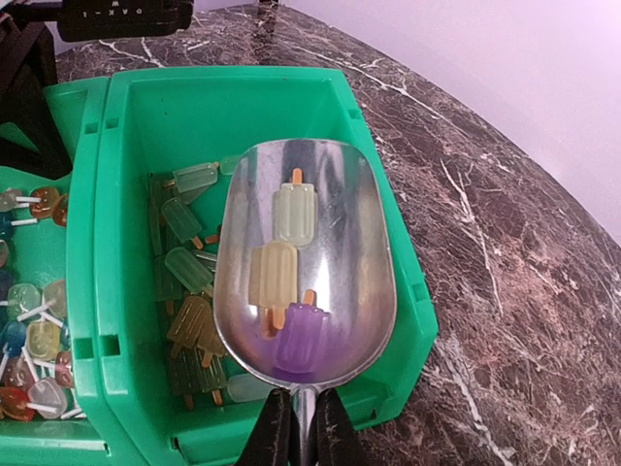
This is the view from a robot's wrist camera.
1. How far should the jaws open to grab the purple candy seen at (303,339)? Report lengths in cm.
1.5 cm
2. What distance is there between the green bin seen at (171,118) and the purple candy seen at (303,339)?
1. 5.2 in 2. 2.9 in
1. 5.2 in
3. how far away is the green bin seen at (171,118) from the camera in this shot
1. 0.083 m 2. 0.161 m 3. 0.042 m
2. 0.161 m
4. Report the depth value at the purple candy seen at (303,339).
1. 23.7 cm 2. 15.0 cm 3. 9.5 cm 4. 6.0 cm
3. 9.5 cm
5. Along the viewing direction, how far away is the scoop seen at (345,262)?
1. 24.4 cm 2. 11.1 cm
2. 11.1 cm
